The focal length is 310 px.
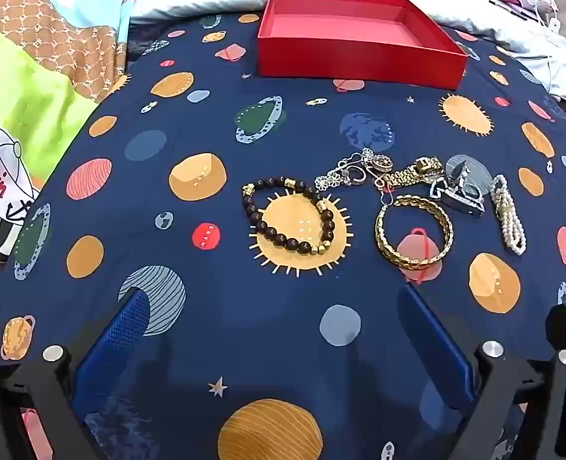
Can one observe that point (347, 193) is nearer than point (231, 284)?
No

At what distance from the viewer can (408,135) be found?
0.856ft

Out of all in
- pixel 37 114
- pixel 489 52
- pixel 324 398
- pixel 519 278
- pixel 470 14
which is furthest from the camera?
pixel 470 14

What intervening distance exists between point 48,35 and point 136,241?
39.8 cm

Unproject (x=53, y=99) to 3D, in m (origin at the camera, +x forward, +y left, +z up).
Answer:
(0.292, 0.302, 0.163)

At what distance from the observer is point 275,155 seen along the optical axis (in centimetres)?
24.7

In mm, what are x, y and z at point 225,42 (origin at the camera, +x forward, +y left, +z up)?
(376, 81, 268)

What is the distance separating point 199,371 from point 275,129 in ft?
0.675

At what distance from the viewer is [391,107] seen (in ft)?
0.931

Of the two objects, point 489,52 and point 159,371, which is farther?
point 489,52

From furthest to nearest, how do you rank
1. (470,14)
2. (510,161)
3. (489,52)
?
(470,14), (489,52), (510,161)

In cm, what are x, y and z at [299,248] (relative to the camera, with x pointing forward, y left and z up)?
(19.8, -1.1, -1.2)

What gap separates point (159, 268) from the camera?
19.2 cm

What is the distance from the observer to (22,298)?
17.1 cm

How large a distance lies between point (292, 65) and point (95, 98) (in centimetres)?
29.2

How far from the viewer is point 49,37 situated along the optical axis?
293 millimetres

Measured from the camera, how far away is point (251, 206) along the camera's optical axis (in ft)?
0.705

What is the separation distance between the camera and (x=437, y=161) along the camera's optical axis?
22.6 cm

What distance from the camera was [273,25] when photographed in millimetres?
402

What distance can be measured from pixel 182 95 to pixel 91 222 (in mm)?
174

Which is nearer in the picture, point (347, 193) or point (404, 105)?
point (347, 193)

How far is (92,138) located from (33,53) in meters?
0.211

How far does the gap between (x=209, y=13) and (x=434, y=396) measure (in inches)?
23.94
